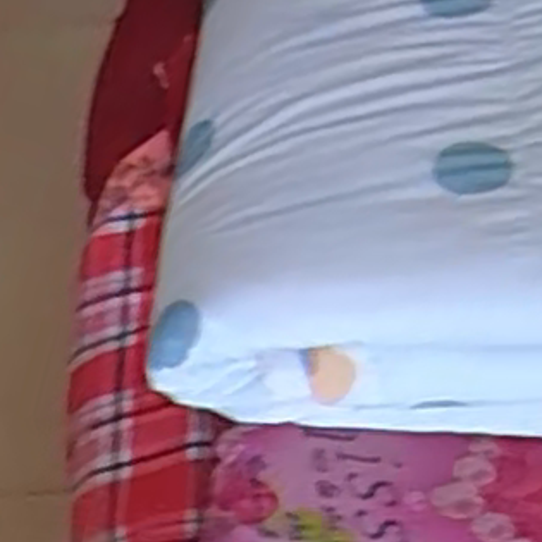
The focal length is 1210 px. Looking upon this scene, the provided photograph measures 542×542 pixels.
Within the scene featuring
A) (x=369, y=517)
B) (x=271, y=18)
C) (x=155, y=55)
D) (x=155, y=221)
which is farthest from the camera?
(x=155, y=55)

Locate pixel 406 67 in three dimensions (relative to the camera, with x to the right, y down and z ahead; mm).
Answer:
(83, -124, 742)

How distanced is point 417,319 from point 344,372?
0.193ft

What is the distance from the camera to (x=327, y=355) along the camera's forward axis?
669 mm

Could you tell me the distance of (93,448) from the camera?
31.79 inches

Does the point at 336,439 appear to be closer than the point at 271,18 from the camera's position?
Yes

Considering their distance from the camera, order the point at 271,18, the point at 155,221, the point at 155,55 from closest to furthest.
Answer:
the point at 271,18, the point at 155,221, the point at 155,55

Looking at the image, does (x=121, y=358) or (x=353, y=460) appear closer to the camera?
(x=353, y=460)

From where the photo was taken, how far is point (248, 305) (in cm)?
64.9

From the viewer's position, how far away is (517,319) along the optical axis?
0.631m

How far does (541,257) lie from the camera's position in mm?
642

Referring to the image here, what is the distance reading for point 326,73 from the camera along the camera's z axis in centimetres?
75.3

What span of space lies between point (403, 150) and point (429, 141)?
16mm

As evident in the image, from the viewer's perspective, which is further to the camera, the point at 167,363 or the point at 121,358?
the point at 121,358

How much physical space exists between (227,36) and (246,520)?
328 millimetres

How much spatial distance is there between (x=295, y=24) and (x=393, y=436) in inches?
10.82

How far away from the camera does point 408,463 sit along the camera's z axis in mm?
697

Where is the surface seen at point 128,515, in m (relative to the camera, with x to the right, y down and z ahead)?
(-0.090, 0.154, 0.765)

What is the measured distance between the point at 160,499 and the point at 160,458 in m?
0.031

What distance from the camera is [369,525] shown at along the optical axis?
66.1 centimetres

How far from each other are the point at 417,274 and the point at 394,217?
43mm

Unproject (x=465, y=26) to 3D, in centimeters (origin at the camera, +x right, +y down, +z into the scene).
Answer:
(12.2, -15.3, 75.9)

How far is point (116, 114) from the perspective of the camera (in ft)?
3.325
